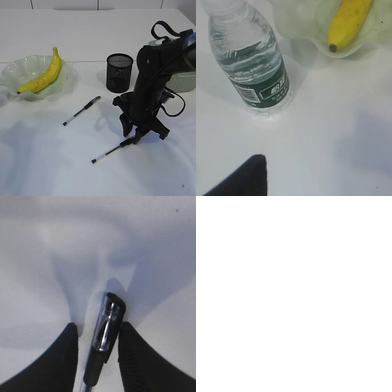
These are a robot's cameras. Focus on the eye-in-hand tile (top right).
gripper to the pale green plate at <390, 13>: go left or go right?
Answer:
right
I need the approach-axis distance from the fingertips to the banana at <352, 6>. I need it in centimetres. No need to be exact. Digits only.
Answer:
30
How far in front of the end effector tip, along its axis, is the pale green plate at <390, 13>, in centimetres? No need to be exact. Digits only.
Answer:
33
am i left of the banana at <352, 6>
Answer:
Yep.
